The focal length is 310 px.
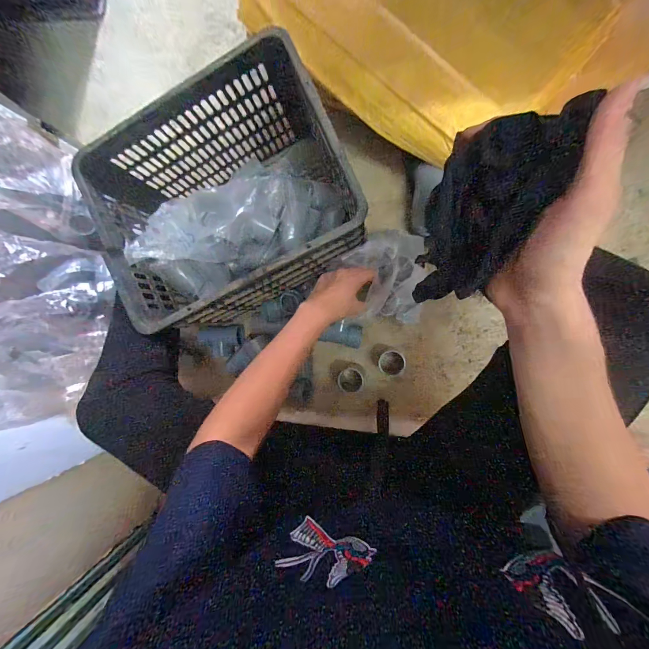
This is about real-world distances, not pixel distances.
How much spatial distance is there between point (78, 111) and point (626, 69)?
128.9cm

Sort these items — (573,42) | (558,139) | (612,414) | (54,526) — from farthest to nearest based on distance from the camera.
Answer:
(573,42)
(54,526)
(612,414)
(558,139)

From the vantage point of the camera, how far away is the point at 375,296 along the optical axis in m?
0.574

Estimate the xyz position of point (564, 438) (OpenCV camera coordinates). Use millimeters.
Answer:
(202, 96, 257)

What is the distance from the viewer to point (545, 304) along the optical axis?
21.9 cm

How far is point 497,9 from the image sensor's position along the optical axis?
54.3 centimetres

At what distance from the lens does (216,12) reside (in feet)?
2.614

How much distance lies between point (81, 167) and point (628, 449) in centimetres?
85.1

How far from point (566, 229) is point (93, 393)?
55.9cm

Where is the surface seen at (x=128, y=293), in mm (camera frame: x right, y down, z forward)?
(-352, -55, 548)

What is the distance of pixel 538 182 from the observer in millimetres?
205

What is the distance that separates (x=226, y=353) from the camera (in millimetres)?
782

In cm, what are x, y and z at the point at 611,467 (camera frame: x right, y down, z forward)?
(23.8, 11.9, 25.3)

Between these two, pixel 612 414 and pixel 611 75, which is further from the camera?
pixel 611 75

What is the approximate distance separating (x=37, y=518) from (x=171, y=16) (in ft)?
3.836

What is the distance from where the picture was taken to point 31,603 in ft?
1.398

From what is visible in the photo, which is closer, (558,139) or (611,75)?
(558,139)

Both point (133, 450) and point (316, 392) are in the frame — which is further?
point (316, 392)

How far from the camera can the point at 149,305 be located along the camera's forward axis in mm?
582

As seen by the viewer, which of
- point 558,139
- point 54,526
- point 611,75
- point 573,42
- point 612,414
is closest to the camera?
point 558,139

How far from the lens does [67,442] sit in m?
0.672

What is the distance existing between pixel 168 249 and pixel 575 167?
58.7 cm

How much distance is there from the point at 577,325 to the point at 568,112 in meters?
0.139
